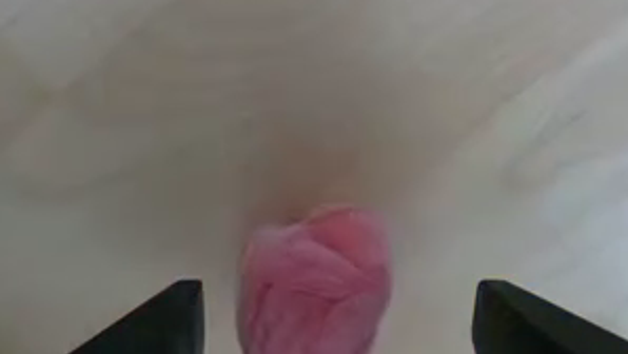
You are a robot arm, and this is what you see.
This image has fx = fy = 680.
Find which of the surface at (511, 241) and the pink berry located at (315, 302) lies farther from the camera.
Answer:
the surface at (511, 241)
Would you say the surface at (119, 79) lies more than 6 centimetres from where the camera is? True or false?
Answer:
true
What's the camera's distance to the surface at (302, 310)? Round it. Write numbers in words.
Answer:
ten centimetres
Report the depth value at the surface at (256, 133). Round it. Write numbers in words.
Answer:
eleven centimetres
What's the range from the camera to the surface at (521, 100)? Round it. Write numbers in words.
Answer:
twelve centimetres
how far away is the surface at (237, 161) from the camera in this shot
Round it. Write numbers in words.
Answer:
eleven centimetres
